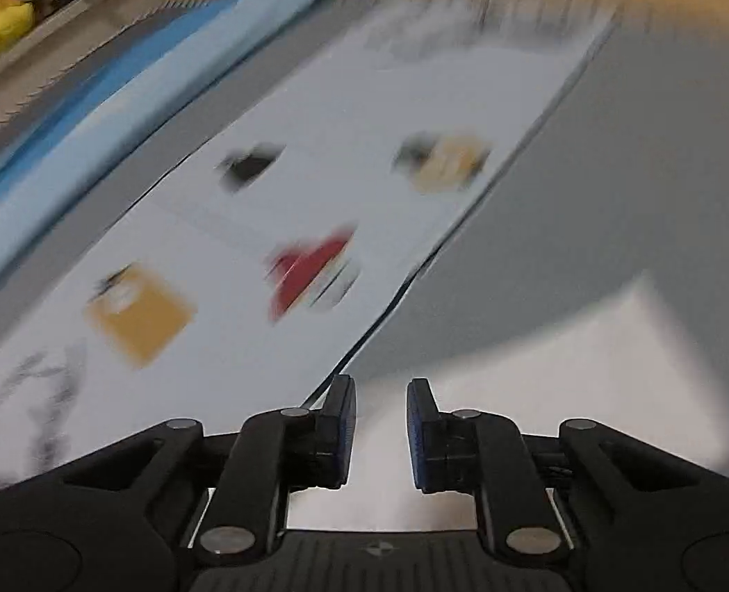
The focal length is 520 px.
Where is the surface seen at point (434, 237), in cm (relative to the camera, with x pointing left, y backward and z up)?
(-4.8, -35.2, 4.0)

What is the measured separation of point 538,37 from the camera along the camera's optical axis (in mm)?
497

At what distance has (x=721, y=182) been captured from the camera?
309 millimetres

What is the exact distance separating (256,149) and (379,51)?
20.0cm

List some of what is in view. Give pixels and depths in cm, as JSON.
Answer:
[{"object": "grey sheet", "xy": [700, 185], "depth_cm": 31.4}]

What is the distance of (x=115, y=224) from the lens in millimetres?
491

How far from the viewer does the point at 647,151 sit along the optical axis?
348mm

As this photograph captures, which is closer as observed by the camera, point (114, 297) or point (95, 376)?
point (95, 376)

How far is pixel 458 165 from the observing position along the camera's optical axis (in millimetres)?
394

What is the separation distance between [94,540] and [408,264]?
0.30 m

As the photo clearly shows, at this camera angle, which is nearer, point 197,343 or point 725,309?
point 725,309

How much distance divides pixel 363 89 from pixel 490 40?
15.6cm

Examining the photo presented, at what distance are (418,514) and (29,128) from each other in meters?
0.99

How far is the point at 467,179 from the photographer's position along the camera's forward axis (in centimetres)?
38.1

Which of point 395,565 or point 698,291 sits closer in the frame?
point 395,565

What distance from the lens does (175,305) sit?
0.38m

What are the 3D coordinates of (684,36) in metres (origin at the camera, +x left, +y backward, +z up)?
(-0.352, -0.441, 0.282)

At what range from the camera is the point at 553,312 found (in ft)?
0.94
